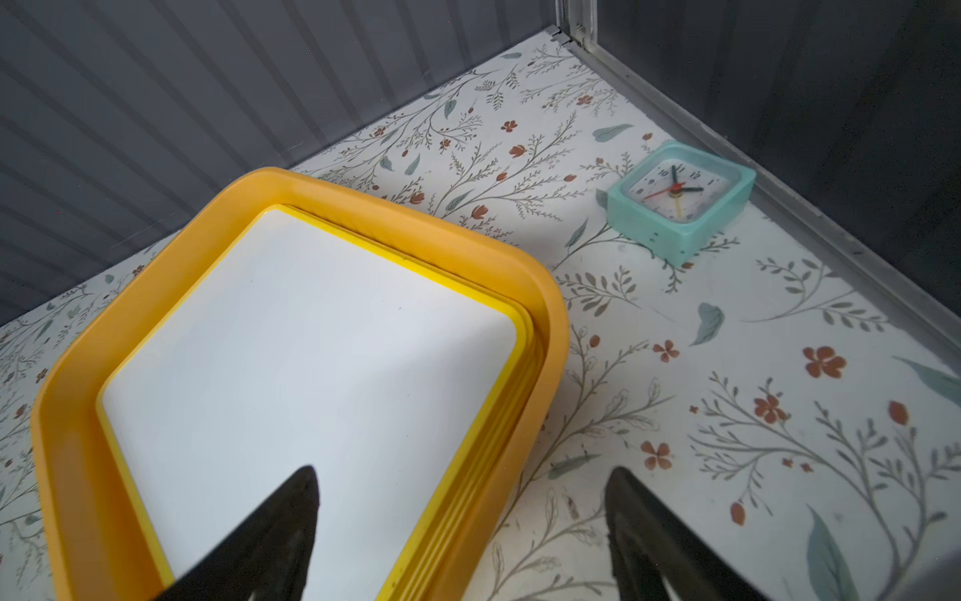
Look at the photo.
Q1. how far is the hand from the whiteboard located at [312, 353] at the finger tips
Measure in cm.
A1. roughly 14.9 centimetres

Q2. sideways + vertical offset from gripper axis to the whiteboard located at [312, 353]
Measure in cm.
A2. Move the gripper 9.7 centimetres left and 3.5 centimetres down.

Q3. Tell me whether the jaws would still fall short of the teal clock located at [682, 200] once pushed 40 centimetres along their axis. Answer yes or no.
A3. No.

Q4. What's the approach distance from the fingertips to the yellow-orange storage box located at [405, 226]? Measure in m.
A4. That'd be 0.148 metres.

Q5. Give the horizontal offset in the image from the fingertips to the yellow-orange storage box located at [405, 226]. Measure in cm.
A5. My estimate is 4.1 centimetres left.

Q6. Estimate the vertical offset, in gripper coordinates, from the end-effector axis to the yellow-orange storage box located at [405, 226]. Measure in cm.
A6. You'd move 2.8 centimetres up.

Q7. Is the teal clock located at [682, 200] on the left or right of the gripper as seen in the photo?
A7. Right, that's it.

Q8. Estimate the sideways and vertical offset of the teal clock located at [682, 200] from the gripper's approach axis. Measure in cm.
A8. To line the gripper up with the teal clock located at [682, 200] in its own frame, it should move 13.5 centimetres right and 4.3 centimetres up.

